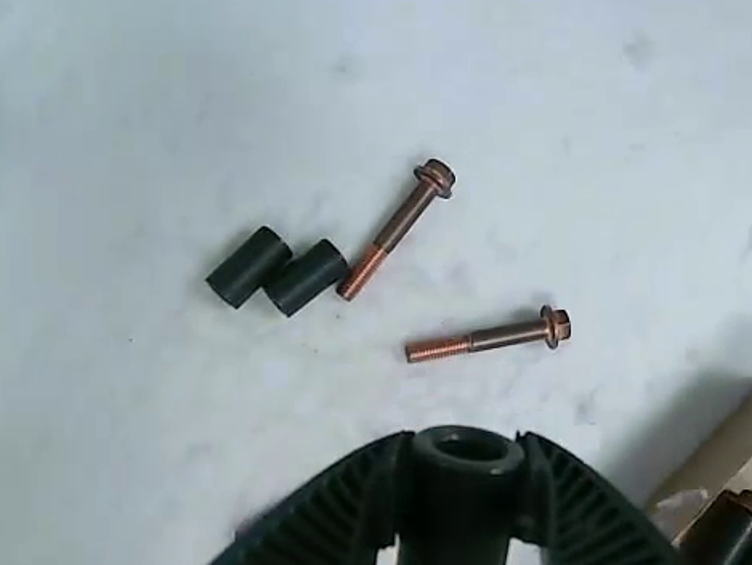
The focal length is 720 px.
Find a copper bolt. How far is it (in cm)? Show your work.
Pixel: (552, 328)
Opposite edges: (435, 359), (569, 321)
Apparent size = √((569 − 435)² + (359 − 321)²) = 139 px
Real size ≈ 6.1 cm
Depth = focal length × real size / apparent size = 720 × 6.1 / 139 = 31.6 cm
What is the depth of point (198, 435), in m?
0.293
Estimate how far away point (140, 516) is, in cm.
28.4
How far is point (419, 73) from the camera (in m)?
0.334
